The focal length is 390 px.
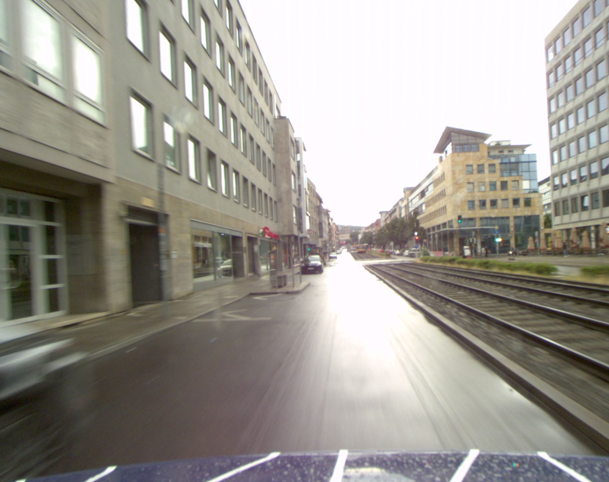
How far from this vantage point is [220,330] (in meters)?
8.96

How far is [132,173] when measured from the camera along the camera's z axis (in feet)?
39.7

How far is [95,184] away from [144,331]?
148 inches

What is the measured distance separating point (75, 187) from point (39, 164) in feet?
6.51

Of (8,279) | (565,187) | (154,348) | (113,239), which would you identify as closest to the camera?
(154,348)

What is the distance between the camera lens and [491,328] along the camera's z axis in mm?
7257

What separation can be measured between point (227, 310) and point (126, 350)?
5302 millimetres

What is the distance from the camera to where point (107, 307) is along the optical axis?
10.4 metres

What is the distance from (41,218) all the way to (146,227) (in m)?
3.26

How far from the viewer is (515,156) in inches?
2712

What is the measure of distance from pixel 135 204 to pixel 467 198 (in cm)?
6780

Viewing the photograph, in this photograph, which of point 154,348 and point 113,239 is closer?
point 154,348

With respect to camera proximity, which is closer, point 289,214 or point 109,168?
point 109,168

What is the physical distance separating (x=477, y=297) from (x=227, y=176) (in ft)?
48.1

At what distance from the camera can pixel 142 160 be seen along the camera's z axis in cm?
1281

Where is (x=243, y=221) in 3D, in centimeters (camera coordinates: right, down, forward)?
(-352, -117, 2410)

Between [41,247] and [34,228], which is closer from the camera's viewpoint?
[34,228]

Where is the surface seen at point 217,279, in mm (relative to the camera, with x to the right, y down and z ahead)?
(-3927, 1867, 18725)

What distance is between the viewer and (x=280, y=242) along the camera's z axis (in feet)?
119

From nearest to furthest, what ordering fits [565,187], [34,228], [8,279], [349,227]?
1. [8,279]
2. [34,228]
3. [565,187]
4. [349,227]

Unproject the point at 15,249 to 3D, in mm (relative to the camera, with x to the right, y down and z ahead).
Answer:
(-7040, 231, 10410)

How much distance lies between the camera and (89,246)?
10.5 m

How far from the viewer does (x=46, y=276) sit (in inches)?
405
